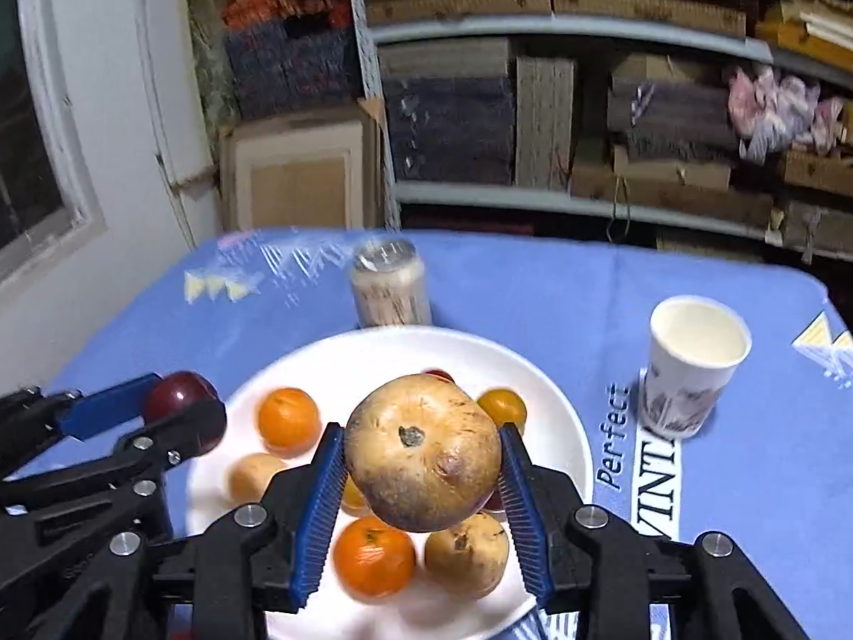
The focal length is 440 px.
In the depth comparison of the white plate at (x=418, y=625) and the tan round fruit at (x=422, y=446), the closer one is the tan round fruit.
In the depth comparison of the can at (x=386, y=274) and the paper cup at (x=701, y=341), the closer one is the paper cup.
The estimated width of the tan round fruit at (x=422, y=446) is 39 mm.
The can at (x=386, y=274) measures 59 mm across.
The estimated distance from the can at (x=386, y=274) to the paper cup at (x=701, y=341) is 242 mm.
